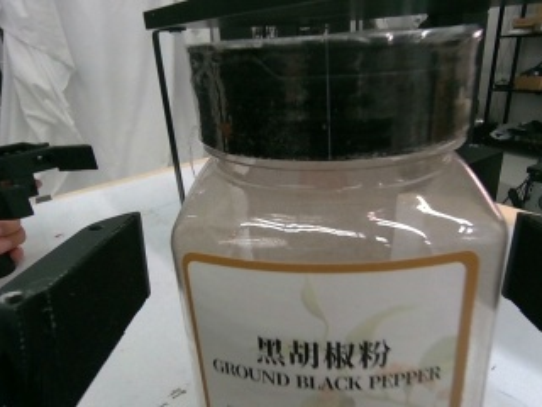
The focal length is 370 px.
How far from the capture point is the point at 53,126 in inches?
60.56

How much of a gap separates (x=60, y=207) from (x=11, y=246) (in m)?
0.162

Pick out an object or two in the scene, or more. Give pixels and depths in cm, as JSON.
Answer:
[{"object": "jar", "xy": [331, 255], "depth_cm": 6.4}]

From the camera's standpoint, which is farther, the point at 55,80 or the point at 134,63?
the point at 134,63

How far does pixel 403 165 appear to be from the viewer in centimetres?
6.6

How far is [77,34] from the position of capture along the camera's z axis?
157.8 cm

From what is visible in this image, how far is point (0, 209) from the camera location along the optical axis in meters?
0.264

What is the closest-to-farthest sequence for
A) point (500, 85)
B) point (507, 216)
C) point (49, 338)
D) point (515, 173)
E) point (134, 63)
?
point (49, 338), point (507, 216), point (134, 63), point (515, 173), point (500, 85)

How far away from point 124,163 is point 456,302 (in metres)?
1.886

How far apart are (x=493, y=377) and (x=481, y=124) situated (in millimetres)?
3085

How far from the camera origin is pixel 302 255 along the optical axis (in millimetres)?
65

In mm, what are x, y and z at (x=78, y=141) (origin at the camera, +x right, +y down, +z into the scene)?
(-817, -264, 1608)

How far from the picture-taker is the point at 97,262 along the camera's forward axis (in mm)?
76

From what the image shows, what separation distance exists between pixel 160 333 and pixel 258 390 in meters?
0.211

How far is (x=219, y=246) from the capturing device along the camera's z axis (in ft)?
0.231

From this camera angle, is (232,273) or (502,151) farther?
(502,151)

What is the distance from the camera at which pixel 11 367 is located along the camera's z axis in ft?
0.194

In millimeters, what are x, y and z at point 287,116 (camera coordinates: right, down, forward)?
(3, -15, 62)
